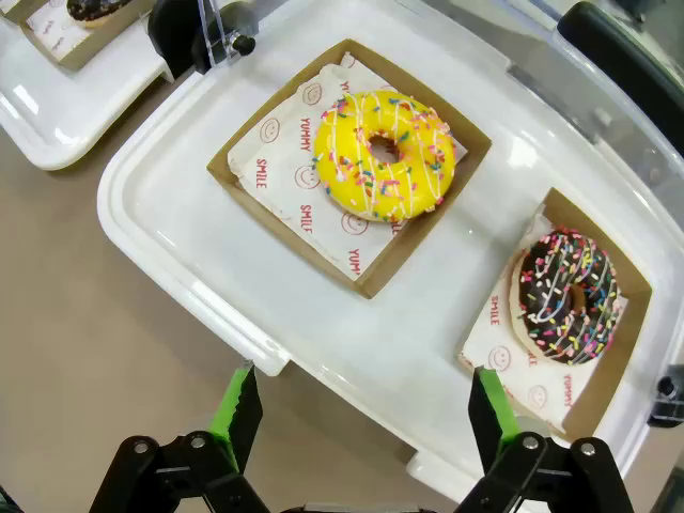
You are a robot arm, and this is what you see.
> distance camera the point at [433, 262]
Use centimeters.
26 cm
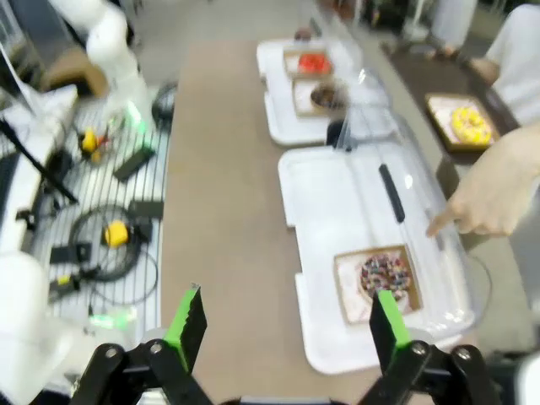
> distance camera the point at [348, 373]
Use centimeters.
47 cm
